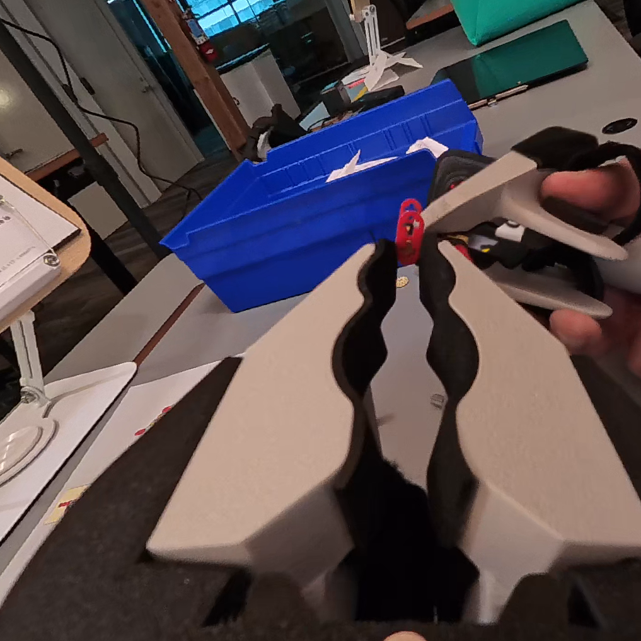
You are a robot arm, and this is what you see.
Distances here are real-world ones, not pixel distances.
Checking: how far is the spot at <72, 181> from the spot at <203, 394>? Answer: 229.3 cm
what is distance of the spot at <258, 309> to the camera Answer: 55.0 cm
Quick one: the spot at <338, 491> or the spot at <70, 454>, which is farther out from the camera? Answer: The spot at <70, 454>
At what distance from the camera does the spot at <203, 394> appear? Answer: 9.3 cm
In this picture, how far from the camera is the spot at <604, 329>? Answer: 20.5 cm
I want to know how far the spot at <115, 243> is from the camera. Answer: 463.5 cm
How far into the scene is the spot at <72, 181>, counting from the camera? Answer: 213.3 cm
